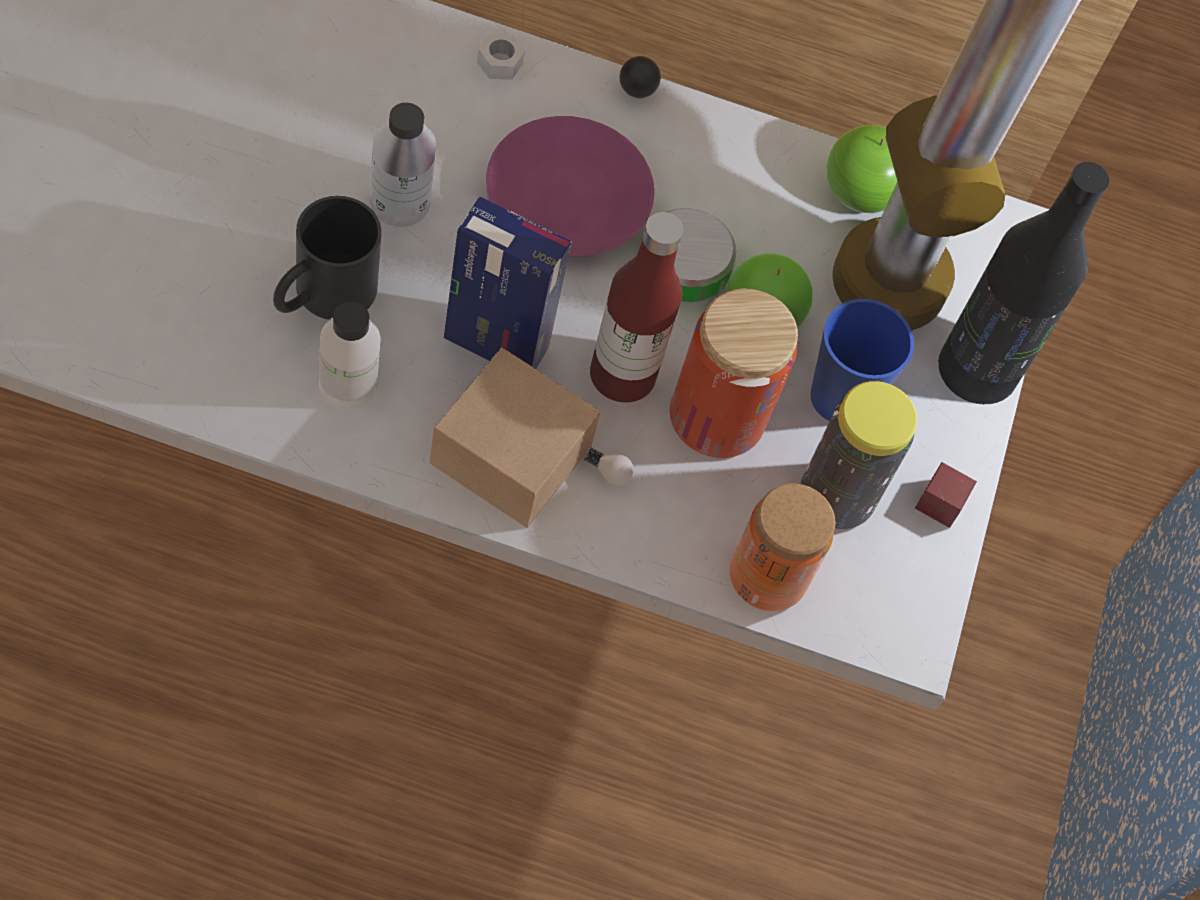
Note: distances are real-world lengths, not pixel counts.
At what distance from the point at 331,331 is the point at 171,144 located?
1.002 ft

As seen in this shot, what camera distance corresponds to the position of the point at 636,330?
5.606ft

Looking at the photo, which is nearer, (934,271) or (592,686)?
(934,271)

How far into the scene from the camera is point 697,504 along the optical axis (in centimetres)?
177.8

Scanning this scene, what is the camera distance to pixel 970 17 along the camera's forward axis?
2.14 m

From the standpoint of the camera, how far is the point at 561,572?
1743 millimetres

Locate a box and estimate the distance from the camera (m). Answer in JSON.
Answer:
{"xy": [513, 437], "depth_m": 1.709}

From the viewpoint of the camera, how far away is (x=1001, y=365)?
5.914 feet

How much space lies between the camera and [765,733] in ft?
7.77

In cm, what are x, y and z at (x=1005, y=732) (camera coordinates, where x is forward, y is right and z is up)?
(241.0, 47.6, -33.1)

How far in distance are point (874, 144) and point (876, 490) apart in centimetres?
35.9

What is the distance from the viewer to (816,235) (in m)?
1.93

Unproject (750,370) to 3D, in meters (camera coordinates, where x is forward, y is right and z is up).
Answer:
(1.670, 0.122, 0.065)

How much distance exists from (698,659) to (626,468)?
2.267 ft

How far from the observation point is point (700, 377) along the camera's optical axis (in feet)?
5.60

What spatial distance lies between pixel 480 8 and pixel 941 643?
100.7 cm

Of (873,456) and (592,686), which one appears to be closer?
(873,456)

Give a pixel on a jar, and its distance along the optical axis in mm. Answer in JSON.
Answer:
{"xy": [862, 450], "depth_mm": 1663}

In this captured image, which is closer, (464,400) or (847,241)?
(464,400)
